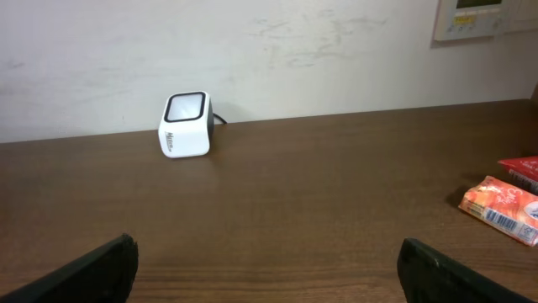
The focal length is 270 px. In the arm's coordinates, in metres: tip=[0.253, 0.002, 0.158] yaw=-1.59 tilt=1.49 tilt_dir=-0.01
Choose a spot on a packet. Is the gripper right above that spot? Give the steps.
Packet: at (498, 202)
Going straight down, the gripper lands: below the image
Error right in the image ≈ 0.243 m
Error up in the image ≈ 0.172 m
Image right, in the arm's axes = (cos(yaw), sin(yaw)) = (cos(-1.59), sin(-1.59)) = (-0.019, -1.000)
Image up, in the arm's axes = (-sin(yaw), cos(yaw)) = (1.000, -0.019)
Move = error right × image right + error up × image up = 0.243 × (-0.019, -1.000) + 0.172 × (1.000, -0.019) = (0.167, -0.246) m
Target = tip + move = (0.253, 0.002) + (0.167, -0.246) = (0.420, -0.244) m
Distance to move = √(0.167² + (-0.246)²) = 0.297 m
Lined up (within 0.02 m)? 0.297 ≥ 0.02, so no
